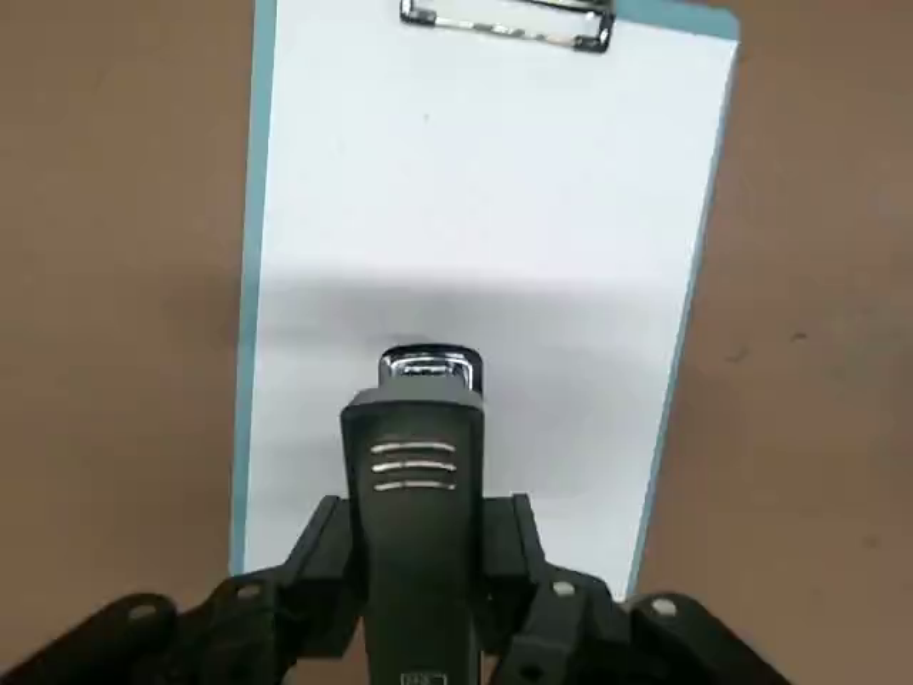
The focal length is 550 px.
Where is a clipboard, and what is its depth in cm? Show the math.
Pixel: (487, 193)
Edges: (243, 276), (689, 301)
Apparent size = √((689 − 243)² + (301 − 276)²) = 447 px
Real size ≈ 22.1 cm
Distance = focal length × real size / apparent size = 550 × 22.1 / 447 = 27.2 cm
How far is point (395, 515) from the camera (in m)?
0.12
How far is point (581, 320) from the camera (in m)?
0.28
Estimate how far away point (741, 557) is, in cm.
31.5
